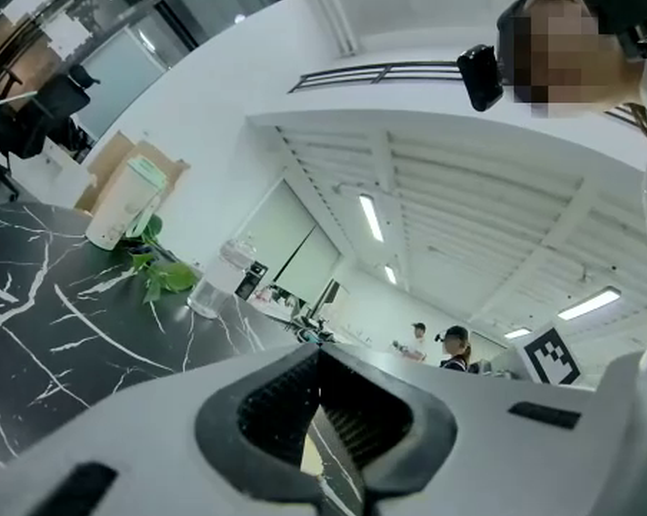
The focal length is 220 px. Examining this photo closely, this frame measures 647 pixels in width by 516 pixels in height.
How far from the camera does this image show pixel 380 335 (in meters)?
5.61

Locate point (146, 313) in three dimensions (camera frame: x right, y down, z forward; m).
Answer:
(-0.269, 0.091, 0.273)

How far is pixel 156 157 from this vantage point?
2089mm

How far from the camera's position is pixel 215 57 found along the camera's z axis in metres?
1.98

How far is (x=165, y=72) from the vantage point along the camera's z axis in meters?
1.72

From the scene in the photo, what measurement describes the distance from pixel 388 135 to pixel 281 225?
2.94m

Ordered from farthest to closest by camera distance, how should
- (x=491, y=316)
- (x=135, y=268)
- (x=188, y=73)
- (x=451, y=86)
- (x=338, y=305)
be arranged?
(x=338, y=305)
(x=491, y=316)
(x=188, y=73)
(x=451, y=86)
(x=135, y=268)

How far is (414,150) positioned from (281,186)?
2658mm

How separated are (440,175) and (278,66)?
2.97 meters

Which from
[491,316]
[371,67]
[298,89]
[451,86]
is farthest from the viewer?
[491,316]

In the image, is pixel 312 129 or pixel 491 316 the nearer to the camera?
pixel 312 129

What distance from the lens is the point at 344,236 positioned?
5547 millimetres

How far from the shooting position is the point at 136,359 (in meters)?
0.19

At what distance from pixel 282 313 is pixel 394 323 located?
2947 mm

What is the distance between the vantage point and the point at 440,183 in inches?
89.25

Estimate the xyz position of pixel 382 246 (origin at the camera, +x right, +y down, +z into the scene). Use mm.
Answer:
(1342, -250, 4791)

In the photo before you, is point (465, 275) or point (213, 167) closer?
point (213, 167)

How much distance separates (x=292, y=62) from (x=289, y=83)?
38.3cm

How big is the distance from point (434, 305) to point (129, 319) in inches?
244.55

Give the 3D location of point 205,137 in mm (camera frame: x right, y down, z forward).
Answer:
(-1630, -1638, 2481)

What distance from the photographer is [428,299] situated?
211.69 inches

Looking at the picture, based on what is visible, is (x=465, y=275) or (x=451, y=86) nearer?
(x=451, y=86)

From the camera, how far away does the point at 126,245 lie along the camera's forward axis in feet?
1.32
